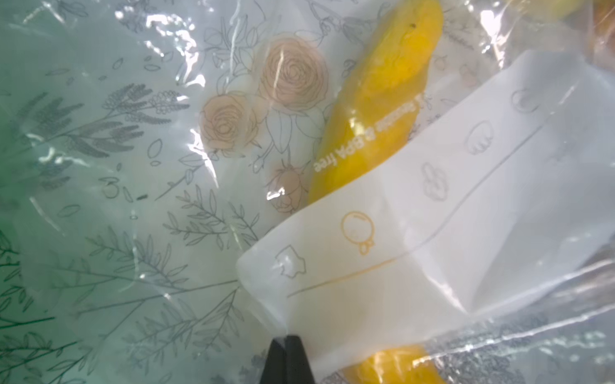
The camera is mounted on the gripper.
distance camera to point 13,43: 10.7 centimetres.
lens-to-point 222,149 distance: 12.4 centimetres.
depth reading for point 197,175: 11.9 centimetres.
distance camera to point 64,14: 11.4 centimetres.
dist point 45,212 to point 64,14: 8.3 centimetres.
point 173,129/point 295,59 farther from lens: Point 295,59.
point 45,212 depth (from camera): 10.0 centimetres.
